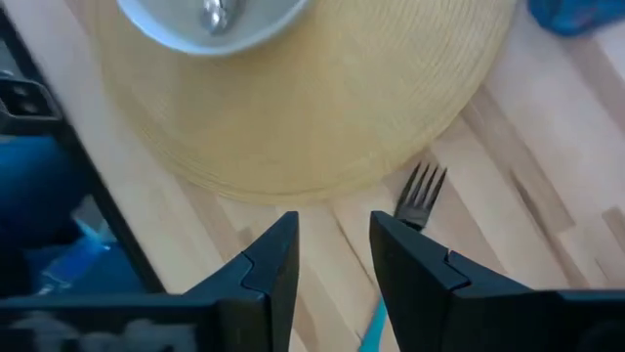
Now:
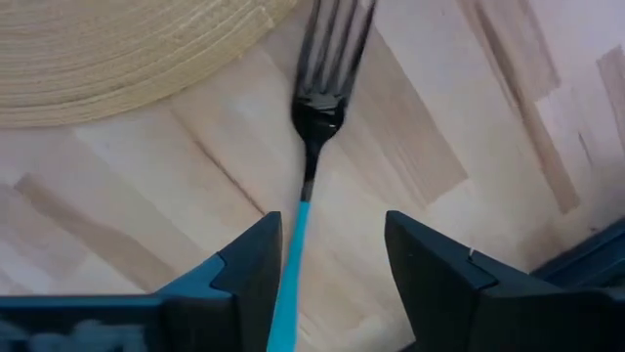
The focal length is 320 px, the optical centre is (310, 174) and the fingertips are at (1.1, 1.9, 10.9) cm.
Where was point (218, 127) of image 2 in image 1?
[351, 219]
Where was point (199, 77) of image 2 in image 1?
[347, 192]
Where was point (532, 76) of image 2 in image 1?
[553, 217]
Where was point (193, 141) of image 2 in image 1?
[337, 224]
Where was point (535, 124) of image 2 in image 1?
[559, 249]
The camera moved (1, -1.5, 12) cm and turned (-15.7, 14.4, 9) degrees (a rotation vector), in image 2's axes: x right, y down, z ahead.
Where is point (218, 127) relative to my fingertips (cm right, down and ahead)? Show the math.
In image 1: (351, 219)
Lens distortion: small
Corrected for the turn = (351, 219) rotated by (15.7, -14.4, -9) degrees = (270, 130)
Parallax in x = 270 − 218 = 52 px
Pixels from centre = 270 − 310 = -40 px
Depth = (focal length × move right − pixels from centre × move ahead) ÷ parallax = (320 × 1 − (-40) × 12) ÷ 52 = (320 − (-480)) ÷ 52 = 800 ÷ 52 = 15.4 cm
Right of the camera = (x − centre x) × depth ÷ focal length = (218 − 310) × 15.4 ÷ 320 = -4.4 cm
Down from the camera = (y − centre y) × depth ÷ focal length = (127 − 174) × 15.4 ÷ 320 = -2.3 cm
Offset = (right, down, depth) − fingertips = (-4.4, -2.3, 15.4) − (1.1, 1.9, 10.9) = (-5.5, -4.2, 4.5) cm
Is that point where the fingertips would close? no
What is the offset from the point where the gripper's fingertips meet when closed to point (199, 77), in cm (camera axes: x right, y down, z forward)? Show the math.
In image 1: (347, 192)
Lens distortion: small
Corrected for the turn = (347, 192) rotated by (15.7, -14.4, -9) degrees = (261, 103)
Parallax in x = 261 − 199 = 62 px
Pixels from centre = 261 − 310 = -49 px
Depth = (focal length × move right − pixels from centre × move ahead) ÷ parallax = (320 × 1 − (-49) × 12) ÷ 62 = (320 − (-588)) ÷ 62 = 908 ÷ 62 = 14.6 cm
Right of the camera = (x − centre x) × depth ÷ focal length = (199 − 310) × 14.6 ÷ 320 = -5.1 cm
Down from the camera = (y − centre y) × depth ÷ focal length = (77 − 174) × 14.6 ÷ 320 = -4.4 cm
Offset = (right, down, depth) − fingertips = (-5.1, -4.4, 14.6) − (1.1, 1.9, 10.9) = (-6.2, -6.3, 3.7) cm
Is that point where the fingertips would close? no
